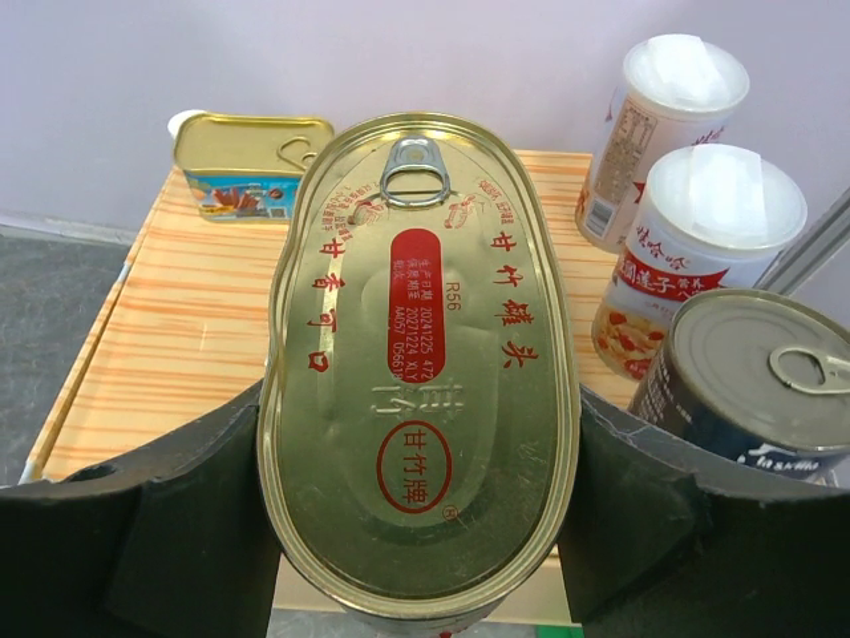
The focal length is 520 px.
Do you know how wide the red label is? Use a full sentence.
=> To fit around the red label, the fingers should spread 0.012 metres.
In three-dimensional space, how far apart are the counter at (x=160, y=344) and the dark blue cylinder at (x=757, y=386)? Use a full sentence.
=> A straight line from the counter to the dark blue cylinder would be 0.300 metres long.
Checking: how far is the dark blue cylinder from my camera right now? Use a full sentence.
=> The dark blue cylinder has a depth from the camera of 0.181 metres.
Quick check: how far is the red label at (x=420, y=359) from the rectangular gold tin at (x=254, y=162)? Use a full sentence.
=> The distance from the red label to the rectangular gold tin is 0.264 metres.
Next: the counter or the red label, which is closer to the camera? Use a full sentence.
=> Looking at the counter and the red label, what sits nearer the lens is the red label.
